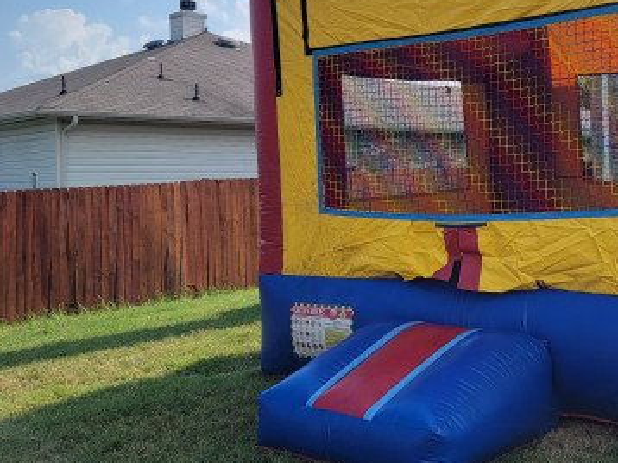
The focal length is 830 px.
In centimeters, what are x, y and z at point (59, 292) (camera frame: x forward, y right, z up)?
(992, -273, -65)

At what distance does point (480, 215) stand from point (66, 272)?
21.8 feet

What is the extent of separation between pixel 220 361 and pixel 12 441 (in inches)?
72.1

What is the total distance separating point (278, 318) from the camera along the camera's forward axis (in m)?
5.45

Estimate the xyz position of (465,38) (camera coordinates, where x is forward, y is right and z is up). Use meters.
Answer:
(4.37, 0.84, 1.04)

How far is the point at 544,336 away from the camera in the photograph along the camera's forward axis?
401 centimetres

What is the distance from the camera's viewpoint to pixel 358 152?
17.1 feet

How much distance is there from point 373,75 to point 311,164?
684 millimetres

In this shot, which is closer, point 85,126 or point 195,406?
point 195,406

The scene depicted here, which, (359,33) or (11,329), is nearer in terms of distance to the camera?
(359,33)

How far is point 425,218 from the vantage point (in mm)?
4569

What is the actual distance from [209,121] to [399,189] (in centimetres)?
1073

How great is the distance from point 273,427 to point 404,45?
2.16m

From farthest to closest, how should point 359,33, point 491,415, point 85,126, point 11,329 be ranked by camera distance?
point 85,126 > point 11,329 > point 359,33 > point 491,415

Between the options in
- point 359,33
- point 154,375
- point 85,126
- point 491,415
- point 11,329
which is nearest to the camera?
point 491,415

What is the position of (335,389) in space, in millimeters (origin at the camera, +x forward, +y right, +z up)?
(3958, 135, -727)

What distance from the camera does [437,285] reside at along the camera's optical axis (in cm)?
453

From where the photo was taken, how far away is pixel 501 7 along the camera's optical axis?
410 cm

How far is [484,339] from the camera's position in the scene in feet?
13.0

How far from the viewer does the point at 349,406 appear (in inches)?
149

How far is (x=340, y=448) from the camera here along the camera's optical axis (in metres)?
3.77

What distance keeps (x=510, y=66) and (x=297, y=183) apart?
1580mm

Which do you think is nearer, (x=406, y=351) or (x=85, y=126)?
(x=406, y=351)
